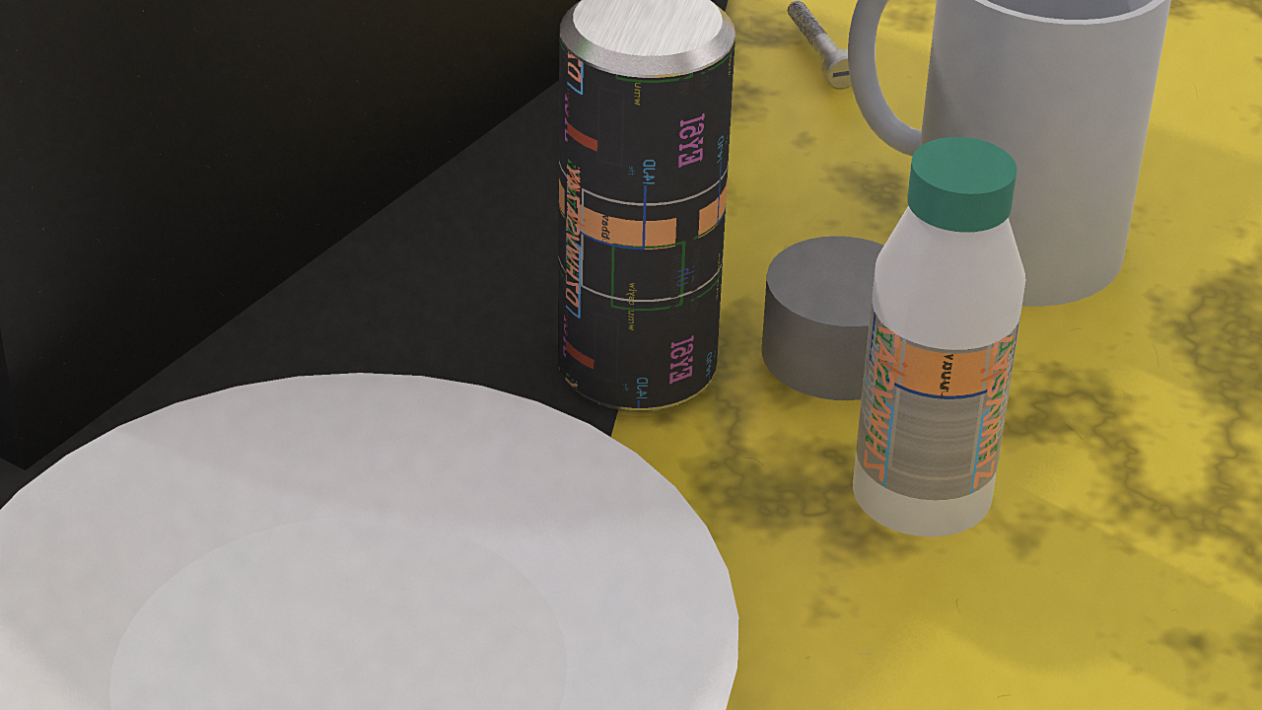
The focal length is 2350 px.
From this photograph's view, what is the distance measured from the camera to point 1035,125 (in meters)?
0.781

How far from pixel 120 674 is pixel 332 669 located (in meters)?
0.060

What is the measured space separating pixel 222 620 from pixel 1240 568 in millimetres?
308

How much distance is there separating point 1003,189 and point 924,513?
0.113 m

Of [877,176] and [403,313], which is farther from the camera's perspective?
[877,176]

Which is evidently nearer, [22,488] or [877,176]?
[22,488]

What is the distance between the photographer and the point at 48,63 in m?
0.683

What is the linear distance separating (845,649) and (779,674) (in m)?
0.022

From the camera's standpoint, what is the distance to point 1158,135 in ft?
3.009

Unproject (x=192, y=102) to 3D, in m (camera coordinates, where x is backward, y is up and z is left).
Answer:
(-0.746, 0.080, 0.139)

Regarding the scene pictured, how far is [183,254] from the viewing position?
0.770 metres

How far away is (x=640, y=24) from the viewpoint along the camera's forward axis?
704 mm

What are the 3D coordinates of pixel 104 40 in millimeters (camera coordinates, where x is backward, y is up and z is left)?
(-700, 94, 157)

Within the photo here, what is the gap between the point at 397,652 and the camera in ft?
2.212

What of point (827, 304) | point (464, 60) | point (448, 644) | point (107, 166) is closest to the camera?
point (448, 644)

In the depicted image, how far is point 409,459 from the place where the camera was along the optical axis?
2.399ft

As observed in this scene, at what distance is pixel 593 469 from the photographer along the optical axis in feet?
2.356

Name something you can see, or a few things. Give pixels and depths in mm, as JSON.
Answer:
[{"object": "bottle", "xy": [941, 344], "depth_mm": 683}, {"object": "bolt", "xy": [822, 46], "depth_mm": 945}]
